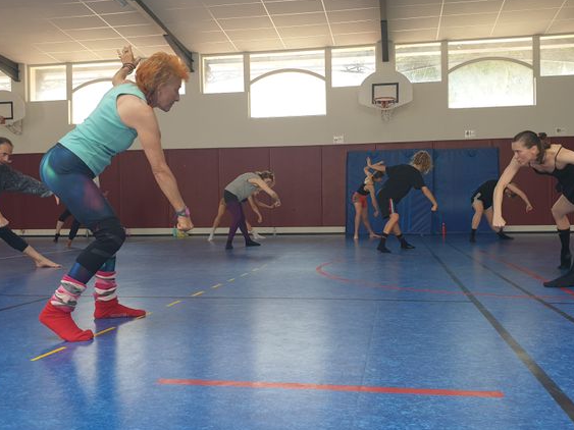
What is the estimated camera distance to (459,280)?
531 centimetres

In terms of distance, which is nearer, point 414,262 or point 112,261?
point 112,261

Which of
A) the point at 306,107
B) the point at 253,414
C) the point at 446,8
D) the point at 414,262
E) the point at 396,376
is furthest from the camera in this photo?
the point at 306,107

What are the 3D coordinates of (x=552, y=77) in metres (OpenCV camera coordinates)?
(7.07, -3.66, 14.18)

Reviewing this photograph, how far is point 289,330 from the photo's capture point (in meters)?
3.25

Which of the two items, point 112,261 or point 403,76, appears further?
point 403,76

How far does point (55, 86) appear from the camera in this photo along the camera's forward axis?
16806 mm

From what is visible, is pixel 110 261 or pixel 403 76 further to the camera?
pixel 403 76

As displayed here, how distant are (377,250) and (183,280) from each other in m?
4.23

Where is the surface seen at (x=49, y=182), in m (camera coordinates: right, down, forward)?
(-1.40, -0.19, 3.17)

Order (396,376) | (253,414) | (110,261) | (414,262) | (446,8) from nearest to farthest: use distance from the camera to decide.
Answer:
1. (253,414)
2. (396,376)
3. (110,261)
4. (414,262)
5. (446,8)

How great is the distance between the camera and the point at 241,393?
2146 mm

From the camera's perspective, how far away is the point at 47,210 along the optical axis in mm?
16642

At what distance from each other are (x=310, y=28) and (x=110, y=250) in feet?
39.6

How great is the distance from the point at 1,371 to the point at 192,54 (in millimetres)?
14234

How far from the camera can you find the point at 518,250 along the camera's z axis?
896 centimetres

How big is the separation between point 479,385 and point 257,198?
43.4 feet

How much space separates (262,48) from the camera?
50.0 ft

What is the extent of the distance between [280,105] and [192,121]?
2687 mm

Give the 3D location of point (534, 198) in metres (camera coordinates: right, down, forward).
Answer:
(6.70, -0.46, 14.40)

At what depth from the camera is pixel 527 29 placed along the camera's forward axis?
46.0ft

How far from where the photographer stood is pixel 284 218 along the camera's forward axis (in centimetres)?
1559

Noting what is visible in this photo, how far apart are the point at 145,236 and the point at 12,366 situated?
1362cm
